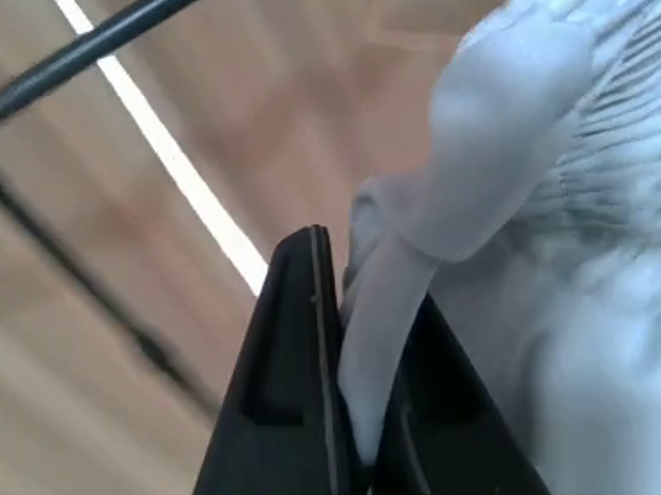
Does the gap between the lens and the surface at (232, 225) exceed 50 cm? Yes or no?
yes
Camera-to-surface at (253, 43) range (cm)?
73.3 cm
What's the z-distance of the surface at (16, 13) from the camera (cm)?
63.8 cm
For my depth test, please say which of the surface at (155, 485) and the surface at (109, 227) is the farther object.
the surface at (155, 485)
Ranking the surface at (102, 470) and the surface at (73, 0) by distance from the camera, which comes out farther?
the surface at (102, 470)
